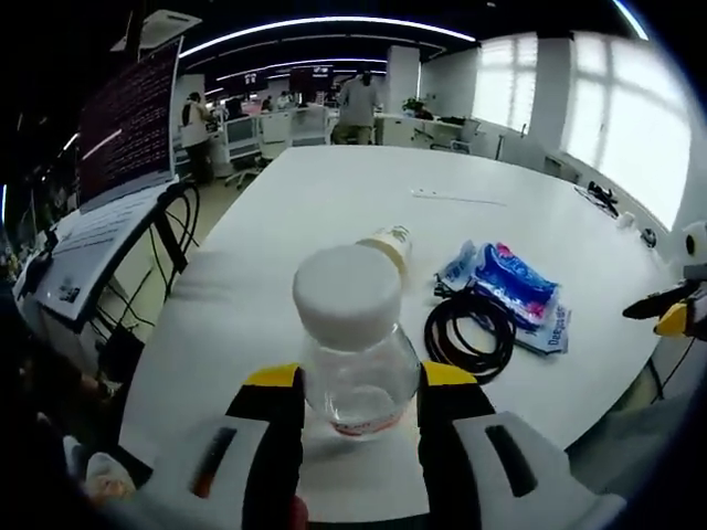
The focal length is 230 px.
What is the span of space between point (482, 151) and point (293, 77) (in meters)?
2.992

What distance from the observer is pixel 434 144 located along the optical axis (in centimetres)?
319.0

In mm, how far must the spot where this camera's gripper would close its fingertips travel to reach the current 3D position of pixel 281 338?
152

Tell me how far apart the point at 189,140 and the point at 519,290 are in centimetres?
333.4

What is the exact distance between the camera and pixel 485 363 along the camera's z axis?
20.7 centimetres

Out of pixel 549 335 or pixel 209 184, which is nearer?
pixel 549 335

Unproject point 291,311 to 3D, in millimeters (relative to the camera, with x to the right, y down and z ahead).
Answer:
(-85, 60, 274)

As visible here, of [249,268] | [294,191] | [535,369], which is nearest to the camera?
[535,369]

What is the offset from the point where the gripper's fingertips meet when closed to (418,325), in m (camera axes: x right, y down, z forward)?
(0.071, 0.023, 0.139)

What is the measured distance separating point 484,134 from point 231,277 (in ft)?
12.660

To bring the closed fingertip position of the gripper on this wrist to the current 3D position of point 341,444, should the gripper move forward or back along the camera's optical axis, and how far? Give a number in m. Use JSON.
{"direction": "forward", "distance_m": 0.034}

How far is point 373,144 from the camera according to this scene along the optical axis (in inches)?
118.09

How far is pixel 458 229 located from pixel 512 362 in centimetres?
28.9

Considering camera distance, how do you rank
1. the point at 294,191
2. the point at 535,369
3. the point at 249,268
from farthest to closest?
the point at 294,191, the point at 249,268, the point at 535,369

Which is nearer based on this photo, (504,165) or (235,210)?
(235,210)

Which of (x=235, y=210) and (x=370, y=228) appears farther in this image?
(x=235, y=210)

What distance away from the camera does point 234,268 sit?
0.331 metres

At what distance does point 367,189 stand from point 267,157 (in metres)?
2.973

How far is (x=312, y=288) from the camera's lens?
0.221ft

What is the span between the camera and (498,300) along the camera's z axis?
0.262m

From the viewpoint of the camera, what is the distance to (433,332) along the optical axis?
0.823 feet

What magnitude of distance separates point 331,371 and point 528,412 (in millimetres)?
244

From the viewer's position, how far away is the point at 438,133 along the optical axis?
3099mm

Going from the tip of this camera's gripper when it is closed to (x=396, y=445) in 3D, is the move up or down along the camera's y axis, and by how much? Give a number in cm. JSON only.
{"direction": "down", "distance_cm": 11.1}

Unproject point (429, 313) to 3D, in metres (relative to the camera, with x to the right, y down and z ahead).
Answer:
(0.086, 0.062, 0.277)

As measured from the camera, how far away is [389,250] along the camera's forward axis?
0.272 meters

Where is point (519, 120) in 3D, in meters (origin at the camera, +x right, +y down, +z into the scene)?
(2.479, -2.208, 2.472)
